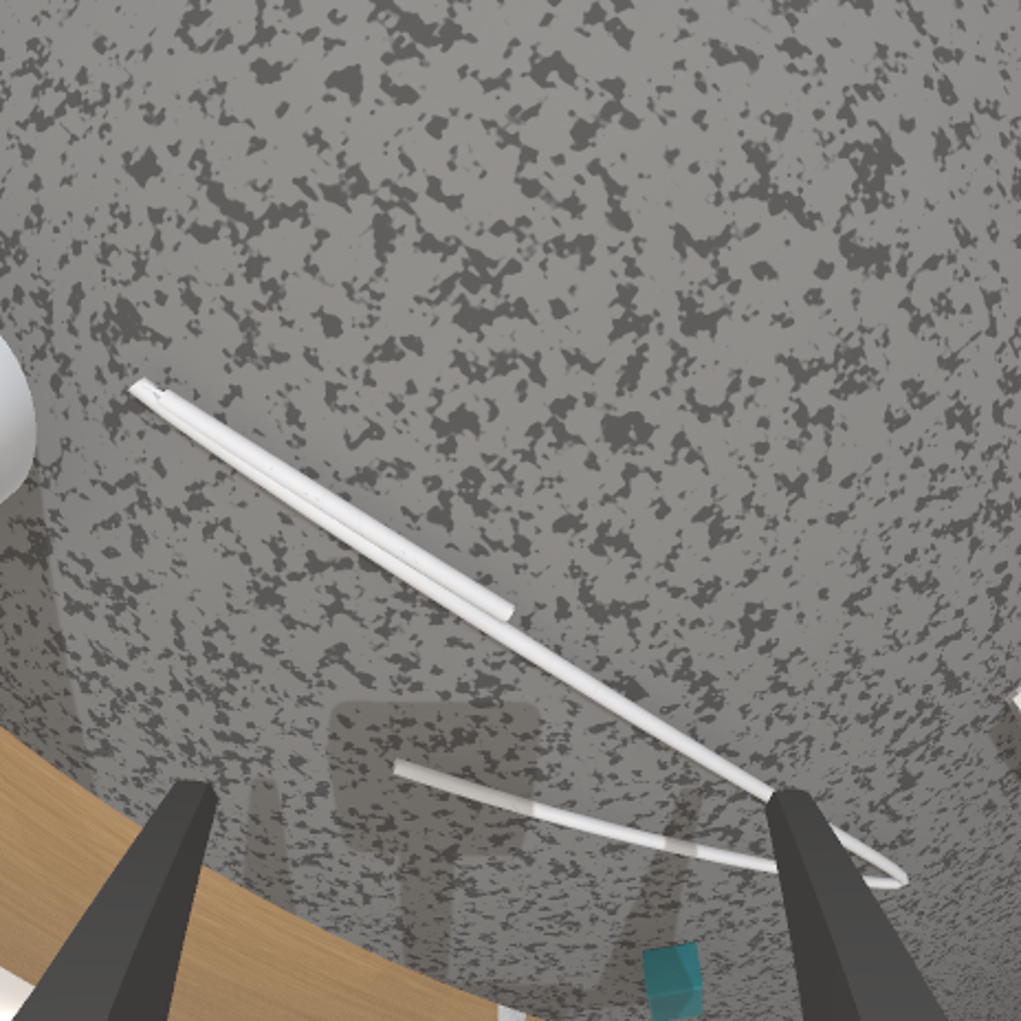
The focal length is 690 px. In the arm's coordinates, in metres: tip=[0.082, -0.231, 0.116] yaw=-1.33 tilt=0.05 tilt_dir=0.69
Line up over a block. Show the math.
Block: pixel (674, 982)
Spot straight below the gripper: (497, 666)
Error right in the picture ≈ 0.069 m
Error up in the picture ≈ -0.145 m
Picture right, in the arm's axes = (cos(yaw), sin(yaw)) = (cos(-1.33), sin(-1.33)) = (0.238, -0.971)
Picture up, in the arm's axes = (-sin(yaw), cos(yaw)) = (0.971, 0.238)
Move = error right · picture right + error up · picture up = 0.069 · (0.238, -0.971) + (-0.145) · (0.971, 0.238) = (-0.124, -0.102) m
New position = tip + move = (0.082, -0.231) + (-0.124, -0.102) = (-0.042, -0.333) m
Distance to move = √((-0.124)² + (-0.102)²) = 0.161 m
Lined up before the move (within 0.02 m)? 0.161 ≥ 0.02, so no
